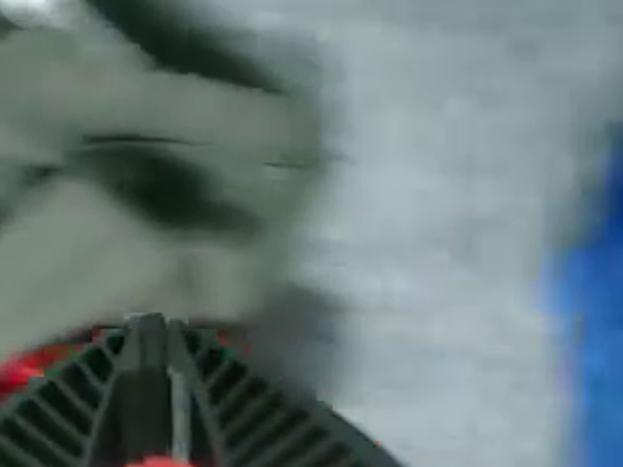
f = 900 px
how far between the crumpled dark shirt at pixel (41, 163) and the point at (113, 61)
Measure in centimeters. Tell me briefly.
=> About 2.9 centimeters, straight-line.
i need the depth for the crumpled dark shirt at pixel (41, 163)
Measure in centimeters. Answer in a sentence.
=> The crumpled dark shirt at pixel (41, 163) sits about 20.5 centimeters away.
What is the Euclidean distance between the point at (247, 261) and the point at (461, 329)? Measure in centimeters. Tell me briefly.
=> Looks like 6.2 centimeters.
